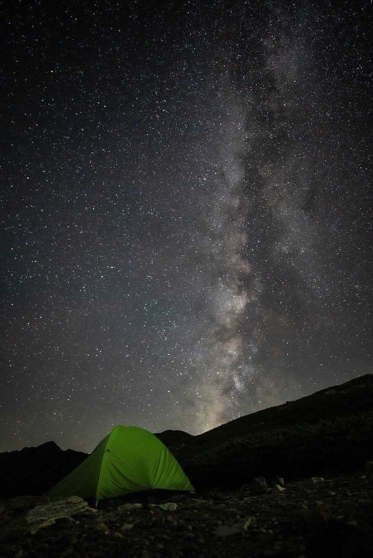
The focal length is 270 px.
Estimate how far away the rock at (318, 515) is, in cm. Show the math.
Edges: (303, 516), (330, 516)
Physical span ≈ 36.5 cm
Apparent span = 330 − 303 = 27 px
Distance = focal length × physical span / apparent span = 270 × 36.5 / 27 = 365.0 cm
